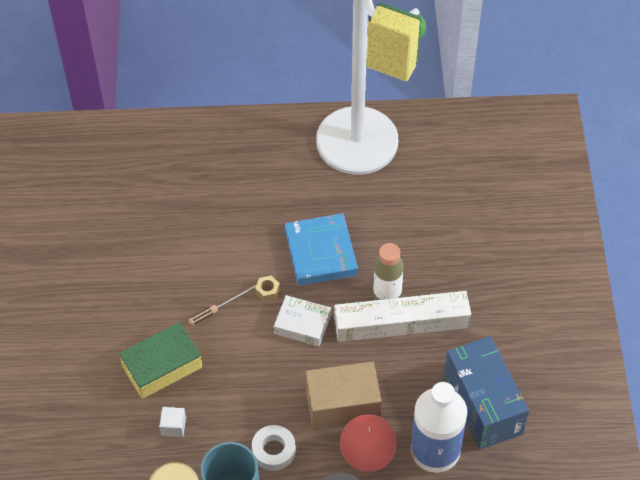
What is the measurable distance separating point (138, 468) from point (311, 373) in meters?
0.277

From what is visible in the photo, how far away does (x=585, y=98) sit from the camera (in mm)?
3567

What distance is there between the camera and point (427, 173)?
92.74 inches

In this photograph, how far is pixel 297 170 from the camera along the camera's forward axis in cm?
236.0

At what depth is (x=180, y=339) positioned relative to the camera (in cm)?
214.5

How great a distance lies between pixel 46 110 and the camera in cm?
355.6

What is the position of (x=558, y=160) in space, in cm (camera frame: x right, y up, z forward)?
(38.2, 12.7, 236.8)

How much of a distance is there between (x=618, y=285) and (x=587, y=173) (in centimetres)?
97.3

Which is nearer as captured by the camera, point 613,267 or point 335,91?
point 613,267

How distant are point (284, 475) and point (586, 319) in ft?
1.683

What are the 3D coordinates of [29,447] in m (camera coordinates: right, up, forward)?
(-0.412, -0.294, 2.095)

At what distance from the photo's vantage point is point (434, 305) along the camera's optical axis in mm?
2174

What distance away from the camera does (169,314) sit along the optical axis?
87.18 inches

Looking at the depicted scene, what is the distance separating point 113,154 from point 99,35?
3.248ft

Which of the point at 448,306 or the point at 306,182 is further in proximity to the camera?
the point at 306,182

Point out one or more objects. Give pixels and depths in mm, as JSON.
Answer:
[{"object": "bottle", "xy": [388, 273], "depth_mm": 2148}]

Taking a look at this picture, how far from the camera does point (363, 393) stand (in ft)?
6.788
